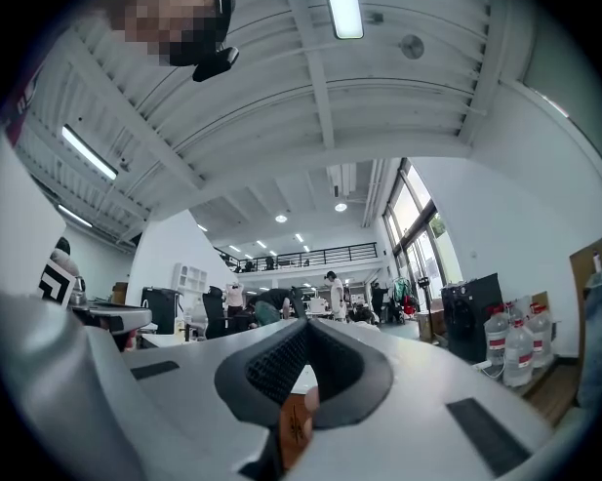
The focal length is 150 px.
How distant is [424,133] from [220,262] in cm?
599.7

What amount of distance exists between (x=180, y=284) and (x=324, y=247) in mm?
5844

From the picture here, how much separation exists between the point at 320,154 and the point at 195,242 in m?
4.223

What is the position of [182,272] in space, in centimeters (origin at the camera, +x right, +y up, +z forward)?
(-310.6, -81.6, 326.3)

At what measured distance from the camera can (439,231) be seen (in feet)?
8.316

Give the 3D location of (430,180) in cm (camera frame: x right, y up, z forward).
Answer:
(246.5, 117.3, 213.8)

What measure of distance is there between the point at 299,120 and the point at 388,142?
3.304ft

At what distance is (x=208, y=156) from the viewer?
1607 millimetres

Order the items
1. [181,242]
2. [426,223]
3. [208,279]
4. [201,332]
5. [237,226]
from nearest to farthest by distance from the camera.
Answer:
[201,332] < [426,223] < [181,242] < [208,279] < [237,226]

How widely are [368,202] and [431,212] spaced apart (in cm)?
302.3

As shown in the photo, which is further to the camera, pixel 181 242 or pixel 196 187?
pixel 181 242

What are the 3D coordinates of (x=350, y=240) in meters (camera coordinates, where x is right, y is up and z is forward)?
(2.390, 0.006, 6.837)

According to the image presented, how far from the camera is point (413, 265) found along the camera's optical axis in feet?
12.673

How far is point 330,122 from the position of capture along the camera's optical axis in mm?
1202

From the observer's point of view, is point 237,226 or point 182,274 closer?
point 182,274

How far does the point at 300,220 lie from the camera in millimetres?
7282

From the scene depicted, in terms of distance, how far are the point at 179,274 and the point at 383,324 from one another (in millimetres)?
6251

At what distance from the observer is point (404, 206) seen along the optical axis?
4047 mm

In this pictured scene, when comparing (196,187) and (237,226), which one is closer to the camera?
(196,187)

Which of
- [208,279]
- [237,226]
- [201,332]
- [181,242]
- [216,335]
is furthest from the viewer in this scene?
[237,226]

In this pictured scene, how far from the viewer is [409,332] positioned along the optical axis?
8.250ft

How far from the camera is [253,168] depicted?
1.688 m

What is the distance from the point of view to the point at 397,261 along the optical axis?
5.023m
